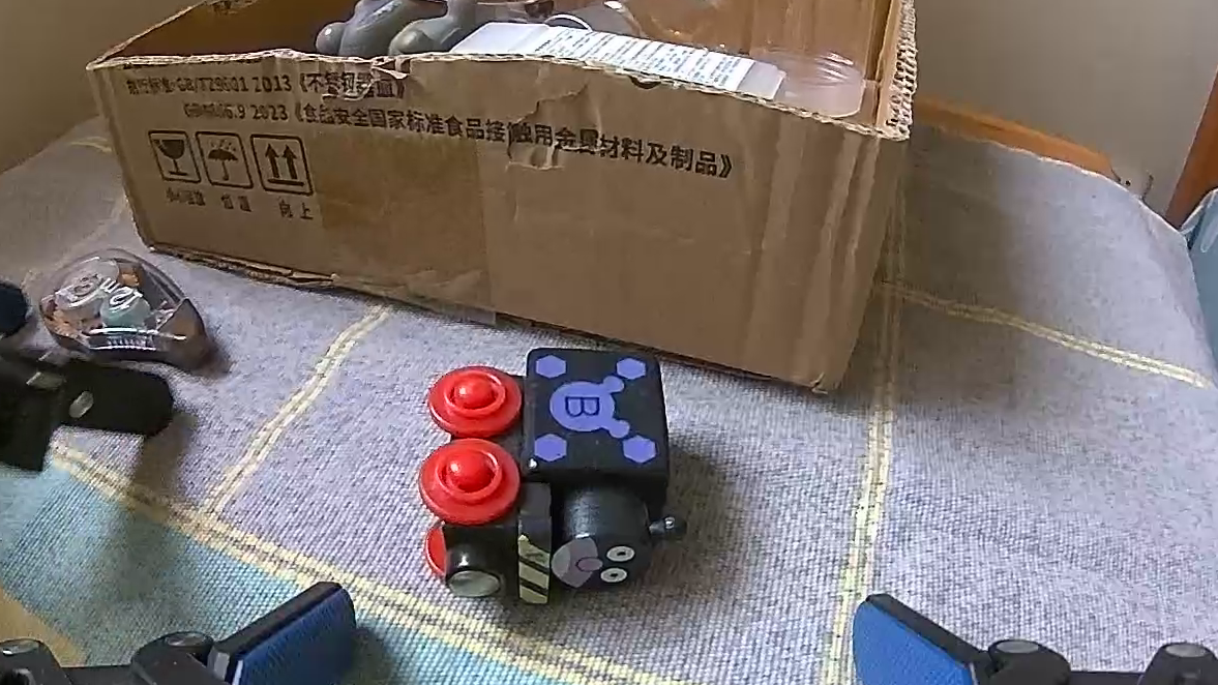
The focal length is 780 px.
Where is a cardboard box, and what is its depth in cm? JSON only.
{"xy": [686, 220], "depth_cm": 17.2}
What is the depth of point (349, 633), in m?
0.136
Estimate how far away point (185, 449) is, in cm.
18.2
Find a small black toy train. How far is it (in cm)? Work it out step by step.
Position in the image: (548, 486)
Edges: (421, 494), (668, 457)
Span in pixels = sqrt((668 - 421)^2 + (494 - 457)^2) = 250 px
Actual span: about 4.7 cm
Depth = focal length * actual span / span in pixels = 780 * 4.7 / 250 = 14.7 cm
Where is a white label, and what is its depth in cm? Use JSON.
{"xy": [681, 57], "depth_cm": 17.3}
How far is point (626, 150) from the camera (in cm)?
16.4
